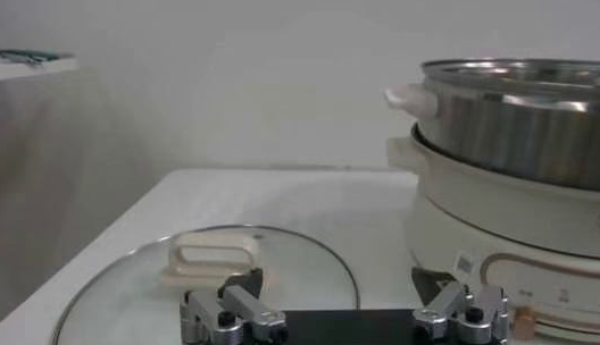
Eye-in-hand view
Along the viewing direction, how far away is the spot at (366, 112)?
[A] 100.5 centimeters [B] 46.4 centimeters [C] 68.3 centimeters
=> [C]
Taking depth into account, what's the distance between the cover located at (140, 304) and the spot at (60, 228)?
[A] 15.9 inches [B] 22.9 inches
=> [B]
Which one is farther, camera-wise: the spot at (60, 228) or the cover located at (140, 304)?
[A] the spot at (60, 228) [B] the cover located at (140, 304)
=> [A]
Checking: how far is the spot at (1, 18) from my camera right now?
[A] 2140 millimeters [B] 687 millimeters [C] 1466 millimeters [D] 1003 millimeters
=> [B]
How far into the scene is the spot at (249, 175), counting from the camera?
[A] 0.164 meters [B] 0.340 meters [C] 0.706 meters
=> [C]
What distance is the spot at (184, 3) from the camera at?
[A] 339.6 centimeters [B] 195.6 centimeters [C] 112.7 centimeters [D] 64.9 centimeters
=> [D]
